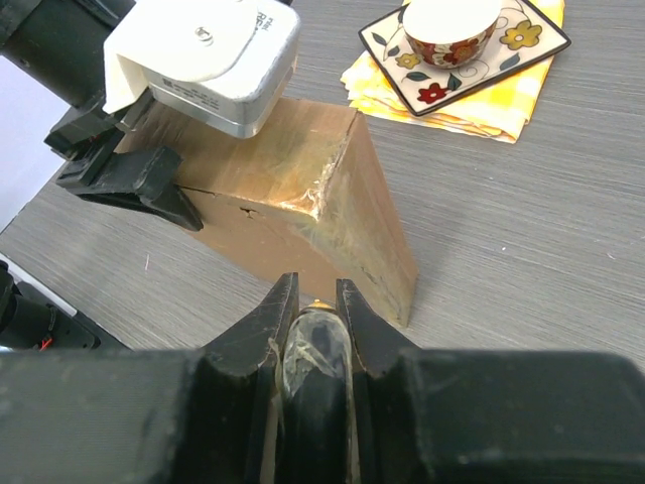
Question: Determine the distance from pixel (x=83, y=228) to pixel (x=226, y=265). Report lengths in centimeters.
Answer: 27.7 centimetres

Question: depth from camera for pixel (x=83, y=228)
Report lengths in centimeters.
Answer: 60.7 centimetres

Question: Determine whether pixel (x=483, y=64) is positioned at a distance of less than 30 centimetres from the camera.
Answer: no

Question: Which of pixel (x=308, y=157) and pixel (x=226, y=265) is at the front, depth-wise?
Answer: pixel (x=308, y=157)

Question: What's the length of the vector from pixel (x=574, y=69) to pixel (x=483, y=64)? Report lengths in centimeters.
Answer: 11.2 centimetres

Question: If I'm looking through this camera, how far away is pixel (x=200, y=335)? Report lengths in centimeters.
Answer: 46.4 centimetres

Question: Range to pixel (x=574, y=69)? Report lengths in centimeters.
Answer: 49.4 centimetres

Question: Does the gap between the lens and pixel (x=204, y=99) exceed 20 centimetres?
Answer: no

